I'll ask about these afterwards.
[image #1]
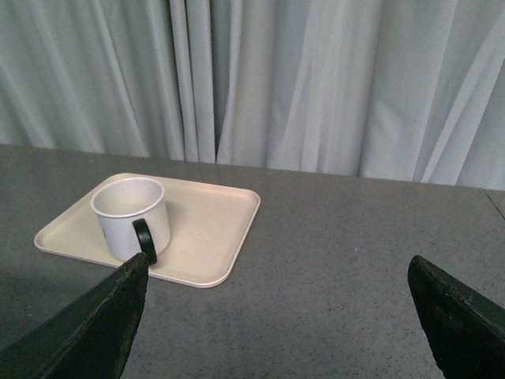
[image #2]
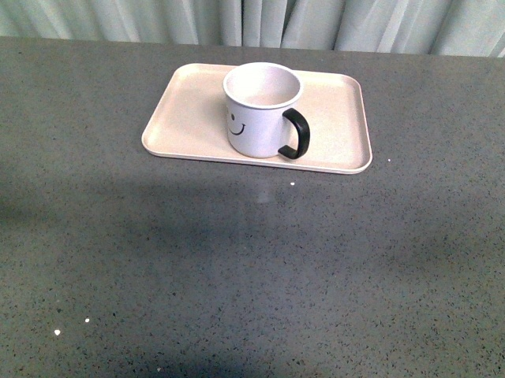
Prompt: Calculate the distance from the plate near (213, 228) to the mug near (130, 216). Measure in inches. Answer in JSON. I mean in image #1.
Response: {"result_in": 5.7}

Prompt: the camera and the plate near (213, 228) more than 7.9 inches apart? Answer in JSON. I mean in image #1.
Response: {"result": true}

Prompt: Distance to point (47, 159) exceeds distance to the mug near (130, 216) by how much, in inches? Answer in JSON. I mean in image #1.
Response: {"result_in": 13.3}

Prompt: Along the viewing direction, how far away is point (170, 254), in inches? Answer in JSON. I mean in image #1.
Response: {"result_in": 17.5}

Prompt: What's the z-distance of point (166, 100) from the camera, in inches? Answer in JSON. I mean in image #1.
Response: {"result_in": 24.4}

